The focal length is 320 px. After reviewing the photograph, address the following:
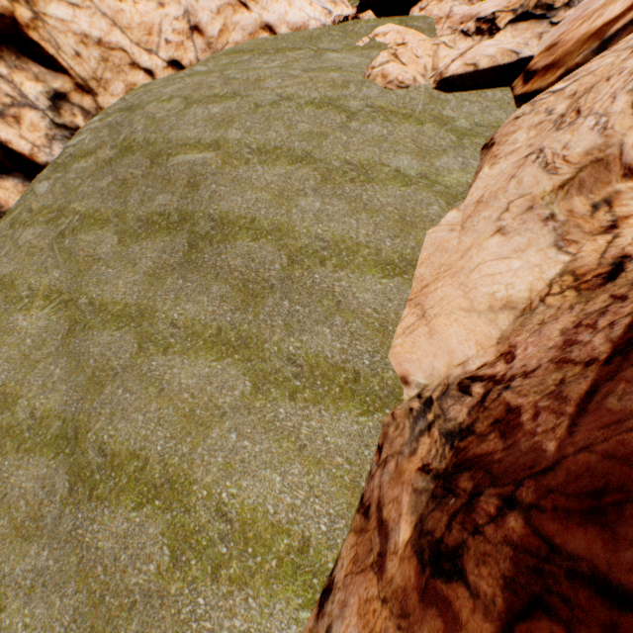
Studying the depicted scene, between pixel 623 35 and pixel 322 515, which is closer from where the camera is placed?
pixel 322 515

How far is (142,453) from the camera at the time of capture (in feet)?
20.3

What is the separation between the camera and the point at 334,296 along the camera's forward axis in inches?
284

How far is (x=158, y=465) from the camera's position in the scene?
5.93 metres

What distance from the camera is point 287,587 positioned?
4.72m

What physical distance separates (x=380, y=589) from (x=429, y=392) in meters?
2.97

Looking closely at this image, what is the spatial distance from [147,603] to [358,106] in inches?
538

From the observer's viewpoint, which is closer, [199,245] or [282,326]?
[282,326]

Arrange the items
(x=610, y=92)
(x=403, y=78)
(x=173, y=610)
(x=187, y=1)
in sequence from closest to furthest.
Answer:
(x=173, y=610) → (x=610, y=92) → (x=403, y=78) → (x=187, y=1)

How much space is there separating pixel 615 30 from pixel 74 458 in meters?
16.9

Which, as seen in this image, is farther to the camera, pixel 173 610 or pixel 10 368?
pixel 10 368

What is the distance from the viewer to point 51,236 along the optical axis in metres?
11.5

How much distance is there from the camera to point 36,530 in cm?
639

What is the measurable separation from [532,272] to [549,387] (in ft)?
9.96

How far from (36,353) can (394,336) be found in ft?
32.6

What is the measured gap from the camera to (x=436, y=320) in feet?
20.9

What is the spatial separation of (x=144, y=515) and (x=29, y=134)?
17242mm

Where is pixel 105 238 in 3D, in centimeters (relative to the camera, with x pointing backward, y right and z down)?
(-1052, -702, -258)

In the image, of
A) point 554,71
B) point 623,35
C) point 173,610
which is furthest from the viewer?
point 554,71

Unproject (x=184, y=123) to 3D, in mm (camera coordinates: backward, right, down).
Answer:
(-11797, -4922, -7207)

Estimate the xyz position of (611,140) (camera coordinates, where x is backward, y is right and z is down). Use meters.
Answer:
(-5.43, 5.07, -3.01)

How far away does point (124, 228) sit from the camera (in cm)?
1048

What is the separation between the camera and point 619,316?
369 cm
